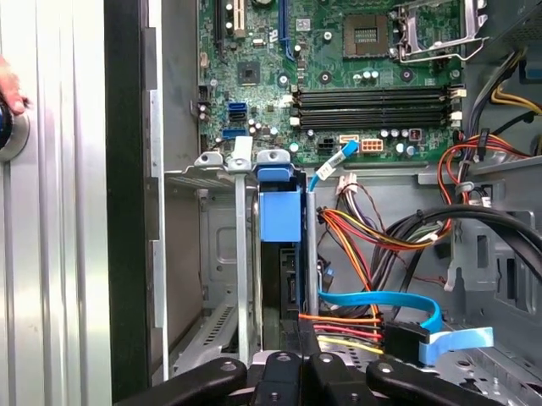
Input: Could you estimate how far the disk at <287, 279> is from the camera in cm?
Output: around 18.1 centimeters
Input: In terms of depth, which comes first from the camera: the spot at pixel <140, 125> or the spot at pixel <51, 43>?
Output: the spot at pixel <140, 125>
Input: What's the camera's distance to the spot at pixel <236, 160> in cm?
Output: around 17.7 centimeters
Input: So how far away from us is the spot at pixel <95, 322> in this picture in cm?
Output: around 34.8 centimeters
Input: Give me the range from the camera to the spot at pixel <11, 246>. (Unit: cm)
Output: around 35.1 centimeters
Input: What's the camera's distance to the spot at pixel <242, 249> in cm?
Output: around 18.1 centimeters
Input: Not the pixel distance, the real one: how far is the spot at pixel <11, 246> from the disk at <287, 279> in cm?
Output: around 33.1 centimeters
Input: Distance, the spot at pixel <95, 322> to the spot at pixel <51, 43> in cm?
Output: around 29.9 centimeters
